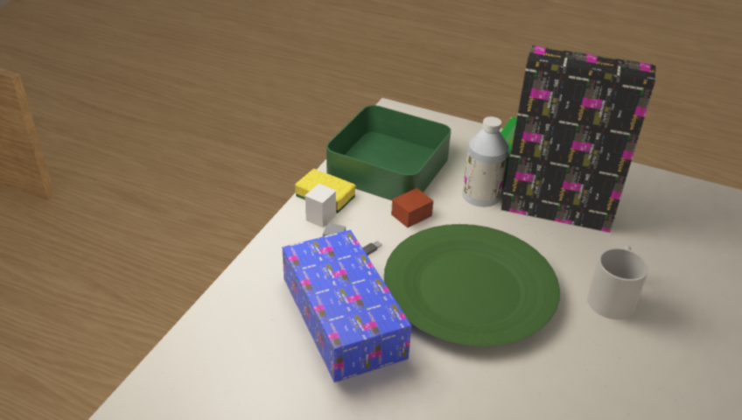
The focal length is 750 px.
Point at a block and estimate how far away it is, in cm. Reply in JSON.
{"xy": [320, 206], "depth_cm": 123.4}
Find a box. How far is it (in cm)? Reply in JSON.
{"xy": [576, 136], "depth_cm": 118.4}
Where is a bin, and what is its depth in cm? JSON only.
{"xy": [388, 150], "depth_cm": 144.6}
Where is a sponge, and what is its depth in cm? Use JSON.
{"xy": [327, 181], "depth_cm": 131.7}
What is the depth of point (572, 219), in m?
1.278
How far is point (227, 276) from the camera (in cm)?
116.2
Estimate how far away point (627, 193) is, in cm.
136.3
